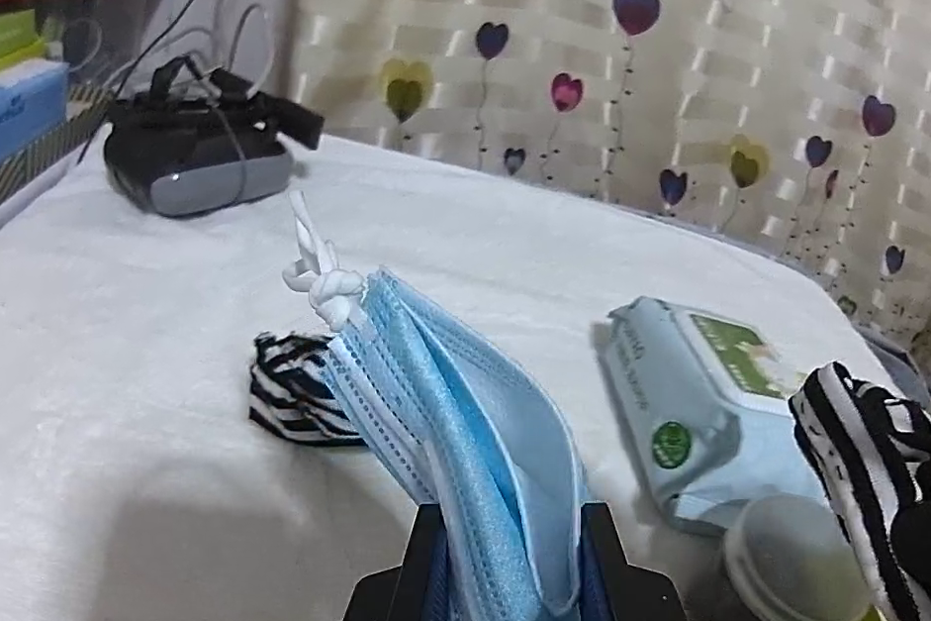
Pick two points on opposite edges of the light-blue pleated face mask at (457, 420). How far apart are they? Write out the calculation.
Actual span ≈ 3.5 cm
Edges: (380, 458), (535, 383)
Apparent span = √((535 - 380)² + (458 - 383)²) = 172 px
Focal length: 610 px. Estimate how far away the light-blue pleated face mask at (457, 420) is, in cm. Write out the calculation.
Depth = focal length × actual span / apparent span = 610 × 3.5 / 172 = 12.4 cm
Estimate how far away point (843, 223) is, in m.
0.880
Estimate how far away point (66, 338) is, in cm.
26.5
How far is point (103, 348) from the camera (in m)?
0.270
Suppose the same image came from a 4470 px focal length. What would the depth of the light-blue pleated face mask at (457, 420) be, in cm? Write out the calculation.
Depth = focal length × actual span / apparent span = 4470 × 3.5 / 172 = 91.0 cm
